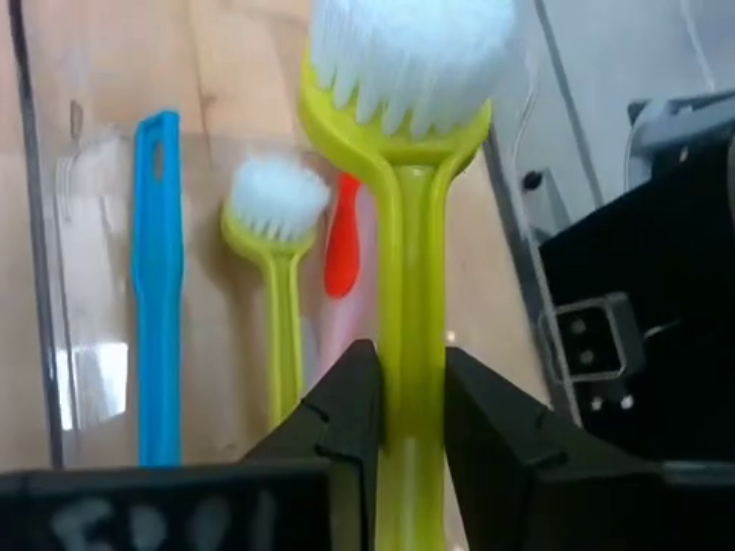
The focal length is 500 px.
Assess if point (302, 163) is at a larger distance from the camera than the blue brush located at (155, 291). Return a boolean.
=> True
Does the gap between the lens and point (377, 414) exceed 200 millimeters? Return a boolean.
=> False
Need the farther of point (169, 32) and point (434, 515) from the camera.
=> Of point (169, 32) and point (434, 515), the one farther from the camera is point (169, 32).
Work out how far point (525, 427) is from the camera's viewpoint.
=> Seen from the camera, point (525, 427) lies at a depth of 68 millimeters.
farther from camera: point (222, 63) or point (562, 190)?
=> Checking point (222, 63) against point (562, 190), the farther from the camera turns out to be point (562, 190).
Could you tell me how far apart point (525, 427) and point (377, 414) really are?
=> The vector from point (525, 427) to point (377, 414) has a length of 26 millimeters.
